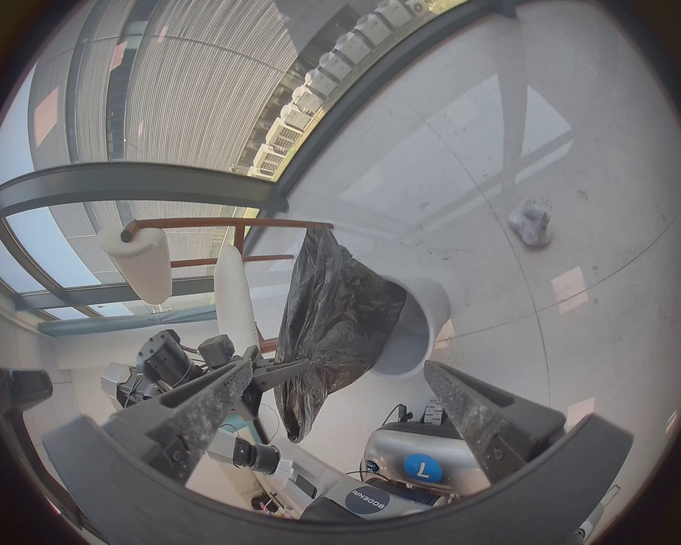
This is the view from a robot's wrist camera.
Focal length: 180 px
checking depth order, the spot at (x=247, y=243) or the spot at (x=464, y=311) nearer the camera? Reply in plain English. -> The closer one is the spot at (x=464, y=311).
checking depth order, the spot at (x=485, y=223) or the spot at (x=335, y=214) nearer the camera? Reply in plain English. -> The closer one is the spot at (x=485, y=223).
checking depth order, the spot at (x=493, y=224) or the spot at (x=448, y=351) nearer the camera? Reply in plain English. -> The closer one is the spot at (x=493, y=224).
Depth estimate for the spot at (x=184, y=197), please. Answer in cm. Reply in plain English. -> It's 56.0 centimetres away.
